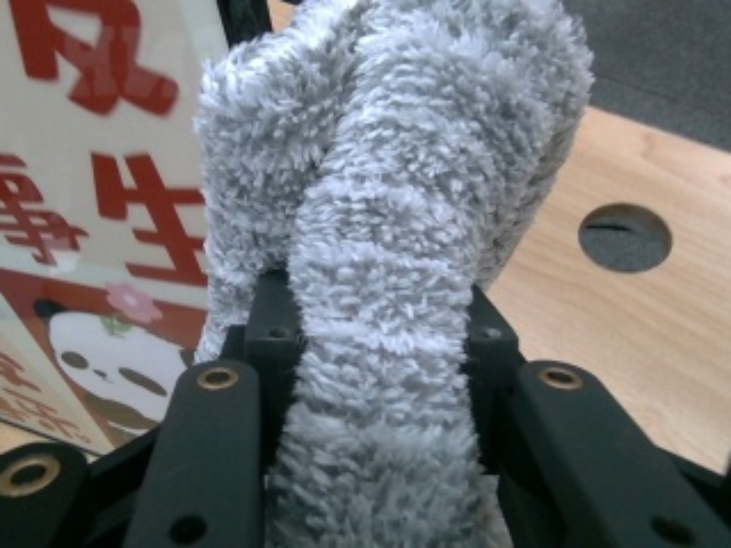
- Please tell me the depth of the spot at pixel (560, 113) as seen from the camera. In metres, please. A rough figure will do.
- 0.09 metres
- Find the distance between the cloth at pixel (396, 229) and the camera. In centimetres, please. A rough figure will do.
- 8 centimetres
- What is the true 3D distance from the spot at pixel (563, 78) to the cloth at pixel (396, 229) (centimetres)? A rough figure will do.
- 4 centimetres
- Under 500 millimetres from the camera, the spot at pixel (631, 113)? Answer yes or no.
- No
